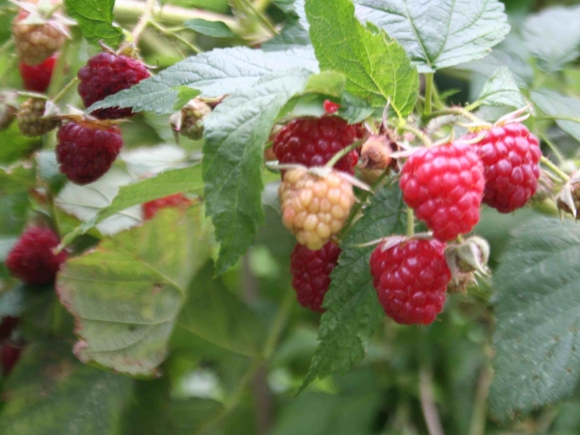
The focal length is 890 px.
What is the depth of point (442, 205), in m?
0.208
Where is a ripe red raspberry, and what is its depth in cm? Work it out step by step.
Position in the image: (444, 188)
Edge pixels: (437, 147), (454, 238)
Size in pixels = √((454 - 437)² + (238 - 147)²) = 93 px
Actual size ≈ 2.2 cm
Depth = focal length · actual size / size in pixels = 890 · 2.2 / 93 = 21.1 cm
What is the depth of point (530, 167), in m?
0.223
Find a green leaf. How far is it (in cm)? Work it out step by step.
Position in the image: (207, 78)
Edge pixels: (87, 110), (311, 51)
Size in pixels = √((311 - 87)² + (110 - 51)²) = 232 px
Actual size ≈ 5.8 cm
Depth = focal length · actual size / size in pixels = 890 · 5.8 / 232 = 22.2 cm
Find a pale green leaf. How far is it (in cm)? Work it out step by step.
Position in the image: (134, 290)
Edge pixels: (84, 360), (196, 205)
Size in pixels = √((196 - 84)² + (360 - 205)²) = 191 px
Actual size ≈ 5.8 cm
Depth = focal length · actual size / size in pixels = 890 · 5.8 / 191 = 27.0 cm
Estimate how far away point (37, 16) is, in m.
0.260
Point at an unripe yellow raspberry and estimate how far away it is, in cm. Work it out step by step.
Position in the image: (315, 206)
Edge pixels: (308, 171), (320, 247)
Size in pixels = √((320 - 308)² + (247 - 171)²) = 77 px
Actual size ≈ 1.8 cm
Depth = focal length · actual size / size in pixels = 890 · 1.8 / 77 = 20.8 cm
